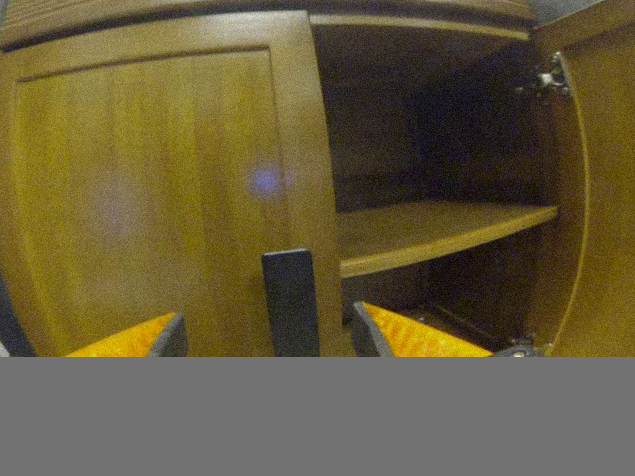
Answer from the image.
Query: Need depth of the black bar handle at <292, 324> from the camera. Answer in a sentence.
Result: The depth of the black bar handle at <292, 324> is 201 millimeters.
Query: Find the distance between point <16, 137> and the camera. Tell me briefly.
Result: Along the camera's viewing axis, point <16, 137> is 161 millimeters out.
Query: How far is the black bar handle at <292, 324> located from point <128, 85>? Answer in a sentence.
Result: The direct distance between the black bar handle at <292, 324> and point <128, 85> works out to 216 millimeters.
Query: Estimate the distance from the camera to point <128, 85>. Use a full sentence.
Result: The distance between the camera and point <128, 85> comes out to 182 millimeters.
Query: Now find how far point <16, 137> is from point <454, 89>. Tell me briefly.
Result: The 3D distance between point <454, 89> and point <16, 137> comes to 561 millimeters.
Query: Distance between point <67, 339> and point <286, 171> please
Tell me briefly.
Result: The distance from point <67, 339> to point <286, 171> is 238 millimeters.
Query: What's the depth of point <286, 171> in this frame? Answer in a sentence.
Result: The estimated depth of point <286, 171> from the camera is 207 millimeters.
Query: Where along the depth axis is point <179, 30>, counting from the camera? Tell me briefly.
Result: Point <179, 30> sits 189 millimeters from the camera.
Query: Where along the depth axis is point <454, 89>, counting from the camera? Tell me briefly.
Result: Looking through the camera, point <454, 89> is about 476 millimeters away.
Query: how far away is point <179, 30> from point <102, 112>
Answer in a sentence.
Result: Measured point to point, point <102, 112> and point <179, 30> are 85 millimeters apart.
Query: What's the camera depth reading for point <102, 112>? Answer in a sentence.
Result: Relative to the camera, point <102, 112> sits at a depth of 178 millimeters.
